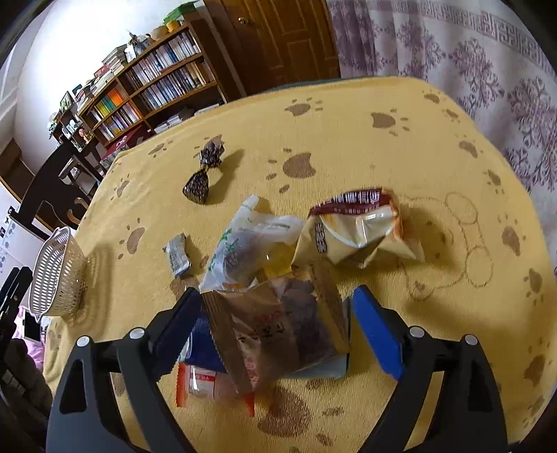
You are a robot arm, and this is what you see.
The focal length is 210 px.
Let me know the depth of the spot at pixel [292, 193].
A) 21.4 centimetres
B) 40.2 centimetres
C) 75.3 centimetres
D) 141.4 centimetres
A
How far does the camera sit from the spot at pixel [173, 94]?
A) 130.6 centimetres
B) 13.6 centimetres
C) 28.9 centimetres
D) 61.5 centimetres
A
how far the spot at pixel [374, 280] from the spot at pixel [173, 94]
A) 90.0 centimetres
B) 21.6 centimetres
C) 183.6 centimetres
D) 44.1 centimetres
C
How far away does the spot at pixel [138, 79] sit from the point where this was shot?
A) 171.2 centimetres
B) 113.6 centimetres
B
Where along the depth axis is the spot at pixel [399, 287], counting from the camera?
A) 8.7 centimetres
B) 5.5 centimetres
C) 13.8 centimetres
C
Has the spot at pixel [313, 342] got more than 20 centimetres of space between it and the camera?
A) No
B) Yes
A
